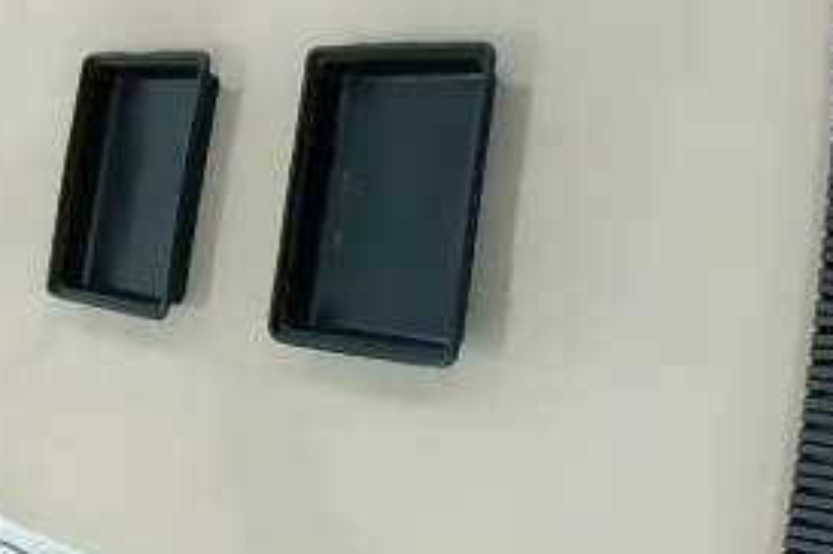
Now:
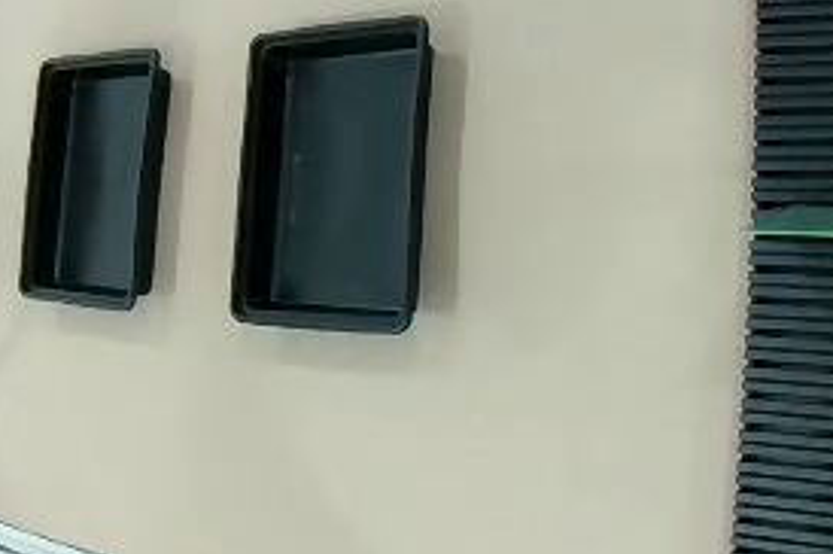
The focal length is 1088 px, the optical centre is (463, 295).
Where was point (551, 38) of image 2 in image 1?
[621, 75]
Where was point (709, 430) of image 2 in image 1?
[758, 488]
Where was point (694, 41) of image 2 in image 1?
[769, 90]
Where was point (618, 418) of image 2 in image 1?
[665, 470]
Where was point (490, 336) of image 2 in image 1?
[538, 376]
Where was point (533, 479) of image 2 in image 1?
[572, 525]
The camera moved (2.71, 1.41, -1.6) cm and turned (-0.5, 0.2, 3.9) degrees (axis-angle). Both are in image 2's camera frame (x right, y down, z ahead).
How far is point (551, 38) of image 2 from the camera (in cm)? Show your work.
Match in image 1: (621, 75)
Lens distortion: small
Without the rotation = (621, 75) rotated by (0.5, -0.2, -3.9) degrees = (602, 55)
Disparity in x = 602 - 551 = 51 px
Pixels from centre = 602 - 463 = 139 px
Depth = (focal length * move right - pixels from centre * move ahead) / disparity = (1088 * 2.71 - 139 * (-1.6)) / 51 = (2948.48 - (-222.4)) / 51 = 3170.88 / 51 = 62.2 cm
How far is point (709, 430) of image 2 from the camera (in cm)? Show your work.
Match in image 1: (758, 488)
Lens distortion: too large to triangulate
Estimated depth ≈ 56.3 cm
